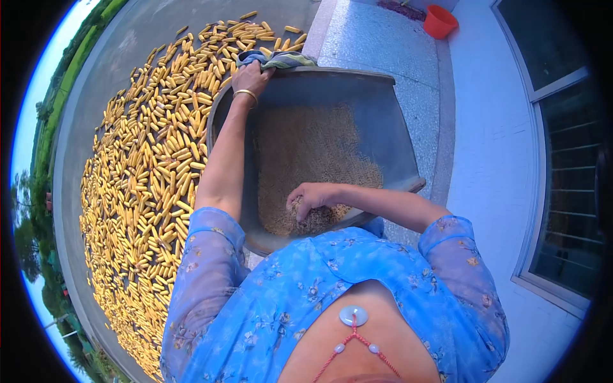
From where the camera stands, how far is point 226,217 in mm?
256

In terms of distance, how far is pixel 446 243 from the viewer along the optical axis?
0.759 feet

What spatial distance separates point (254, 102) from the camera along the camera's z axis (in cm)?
37.3

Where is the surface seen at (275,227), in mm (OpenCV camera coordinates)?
(-97, 103, 527)

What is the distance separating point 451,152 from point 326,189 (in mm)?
1553

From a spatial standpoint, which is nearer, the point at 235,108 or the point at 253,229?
the point at 235,108

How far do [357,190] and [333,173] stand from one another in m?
0.17

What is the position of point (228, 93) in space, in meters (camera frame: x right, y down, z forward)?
(-0.197, -0.229, 0.399)

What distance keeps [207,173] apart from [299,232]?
285mm

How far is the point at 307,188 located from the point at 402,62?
5.705 feet

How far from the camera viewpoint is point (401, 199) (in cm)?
36.7

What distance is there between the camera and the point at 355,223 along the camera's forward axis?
16.67 inches

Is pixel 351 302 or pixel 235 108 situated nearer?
pixel 351 302

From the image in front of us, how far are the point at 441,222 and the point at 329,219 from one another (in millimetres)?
255

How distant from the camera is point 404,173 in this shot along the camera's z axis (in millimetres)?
482

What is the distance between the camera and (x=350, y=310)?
0.17 m

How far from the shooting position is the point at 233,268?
0.22 meters

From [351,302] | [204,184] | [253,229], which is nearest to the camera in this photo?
[351,302]

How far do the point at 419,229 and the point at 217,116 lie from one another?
1.645 feet

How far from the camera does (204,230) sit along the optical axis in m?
0.22

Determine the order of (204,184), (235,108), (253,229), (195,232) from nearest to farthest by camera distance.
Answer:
(195,232) < (204,184) < (235,108) < (253,229)

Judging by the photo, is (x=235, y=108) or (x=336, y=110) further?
(x=336, y=110)

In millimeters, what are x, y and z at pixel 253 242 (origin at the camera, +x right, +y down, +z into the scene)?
(-138, 124, 443)
